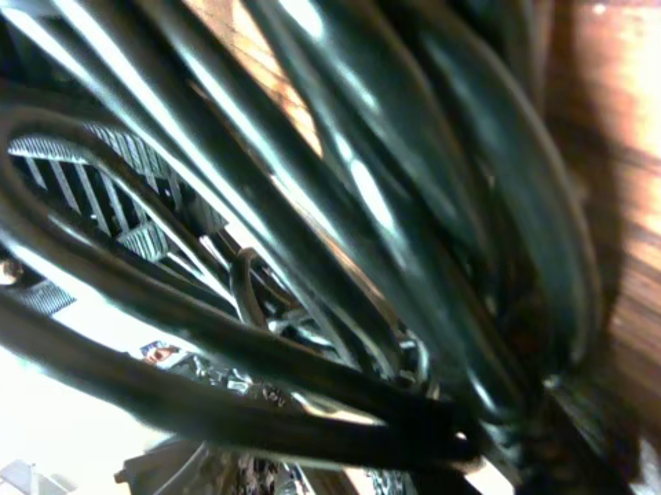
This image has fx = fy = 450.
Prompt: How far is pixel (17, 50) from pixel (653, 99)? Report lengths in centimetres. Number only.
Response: 12.5

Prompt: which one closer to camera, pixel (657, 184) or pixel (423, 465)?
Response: pixel (657, 184)

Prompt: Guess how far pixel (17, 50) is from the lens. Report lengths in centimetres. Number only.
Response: 10.3

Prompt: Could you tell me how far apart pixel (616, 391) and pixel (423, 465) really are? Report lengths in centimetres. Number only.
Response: 2.7

